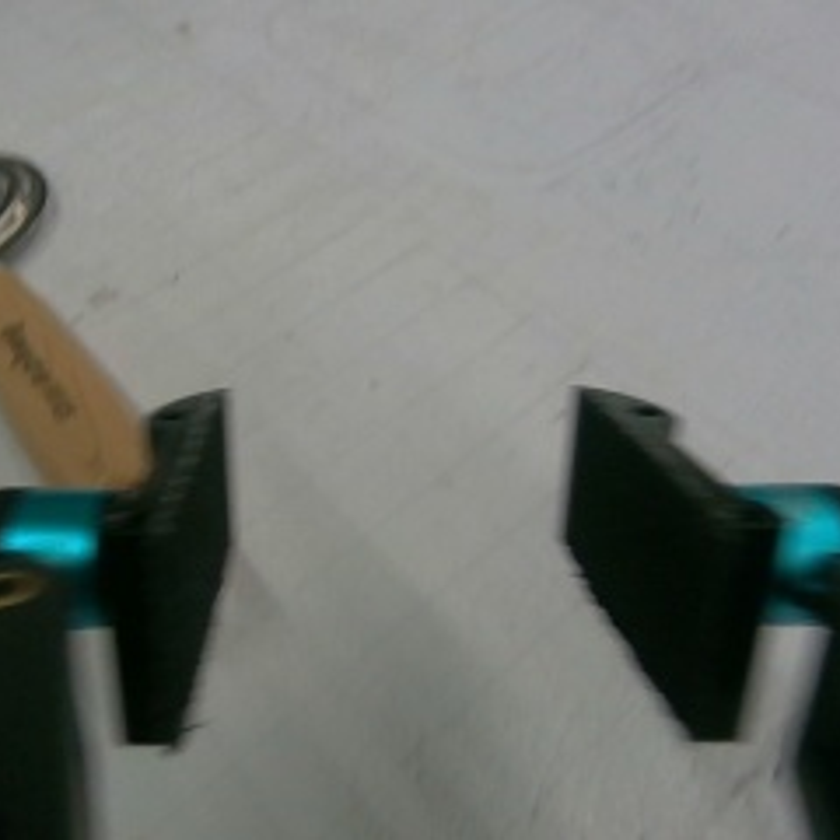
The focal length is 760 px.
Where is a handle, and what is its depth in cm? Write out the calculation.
Location: (71, 414)
Edge pixels: (3, 411), (88, 355)
Apparent span = √((88 - 3)² + (411 - 355)²) = 102 px
Actual span ≈ 2.3 cm
Depth = focal length × actual span / apparent span = 760 × 2.3 / 102 = 17.1 cm
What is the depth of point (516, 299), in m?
0.201
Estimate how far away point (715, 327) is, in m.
0.190
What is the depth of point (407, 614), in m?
0.156
